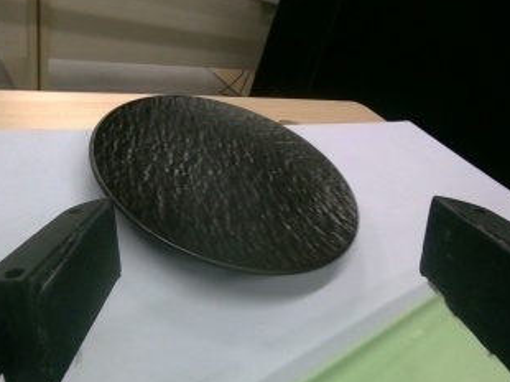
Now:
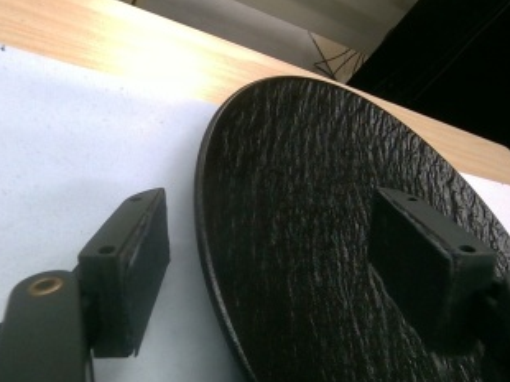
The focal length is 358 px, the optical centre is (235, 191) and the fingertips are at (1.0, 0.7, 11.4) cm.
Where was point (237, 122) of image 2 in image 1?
[110, 129]
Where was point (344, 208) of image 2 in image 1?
[195, 158]
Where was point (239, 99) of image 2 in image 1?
[108, 118]
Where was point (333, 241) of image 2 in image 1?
[189, 177]
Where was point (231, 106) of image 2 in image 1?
[104, 122]
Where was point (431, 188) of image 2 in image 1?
[259, 136]
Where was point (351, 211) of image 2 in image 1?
[200, 159]
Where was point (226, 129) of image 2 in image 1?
[103, 133]
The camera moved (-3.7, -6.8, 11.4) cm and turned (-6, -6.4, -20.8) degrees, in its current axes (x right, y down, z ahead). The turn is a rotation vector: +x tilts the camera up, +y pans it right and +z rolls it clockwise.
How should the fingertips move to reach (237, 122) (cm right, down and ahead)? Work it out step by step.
Match in image 1: (110, 129)
Lens distortion: small
With the camera's turn undone = (110, 129) rotated by (6, 6.4, 20.8) degrees = (186, 59)
Disparity in y = 59 - 122 = -63 px
Pixels from centre = 59 - 191 = -132 px
Depth = (focal length × move down - pixels from centre × move ahead) / disparity = (358 × (-6.8) - (-132) × 11.4) / (-63) = (-2434.4 - (-1504.8)) / (-63) = -929.6 / (-63) = 14.8 cm
Right of the camera = (x - centre x) × depth / focal length = (237 - 235) × 14.8 / 358 = 0.1 cm
Down from the camera = (y - centre y) × depth / focal length = (122 - 191) × 14.8 / 358 = -2.9 cm
Offset = (right, down, depth) - fingertips = (0.1, -2.9, 14.8) - (1.0, 0.7, 11.4) = (-0.9, -3.6, 3.4) cm
Between the fingers? no
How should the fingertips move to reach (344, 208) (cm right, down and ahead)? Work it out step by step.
Match in image 1: (195, 158)
Lens distortion: small
With the camera's turn undone = (195, 158) rotated by (6, 6.4, 20.8) degrees = (255, 116)
Disparity in y = 116 - 208 = -92 px
Pixels from centre = 116 - 191 = -75 px
Depth = (focal length × move down - pixels from centre × move ahead) / disparity = (358 × (-6.8) - (-75) × 11.4) / (-92) = (-2434.4 - (-855)) / (-92) = -1579.4 / (-92) = 17.2 cm
Right of the camera = (x - centre x) × depth / focal length = (344 - 235) × 17.2 / 358 = 5.2 cm
Down from the camera = (y - centre y) × depth / focal length = (208 - 191) × 17.2 / 358 = 0.8 cm
Offset = (right, down, depth) - fingertips = (5.2, 0.8, 17.2) - (1.0, 0.7, 11.4) = (4.2, 0.1, 5.8) cm
Between the fingers? no
